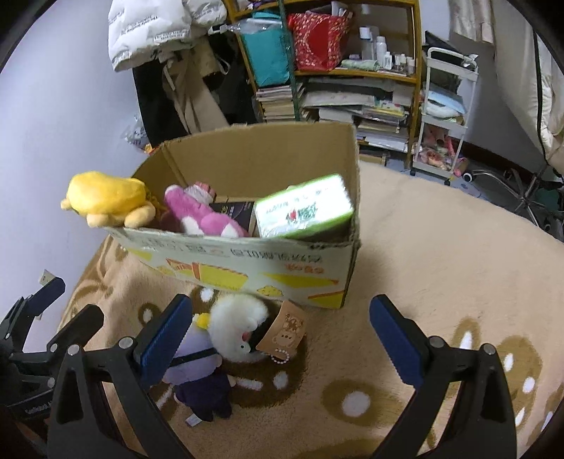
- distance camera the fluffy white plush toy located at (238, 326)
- 0.164 m
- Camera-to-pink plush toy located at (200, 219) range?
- 0.204 m
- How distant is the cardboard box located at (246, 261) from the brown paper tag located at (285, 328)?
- 0.075 m
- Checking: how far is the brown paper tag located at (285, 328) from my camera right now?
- 0.174 m
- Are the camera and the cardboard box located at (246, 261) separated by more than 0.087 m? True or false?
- True
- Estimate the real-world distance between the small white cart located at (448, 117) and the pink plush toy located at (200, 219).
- 0.869 m
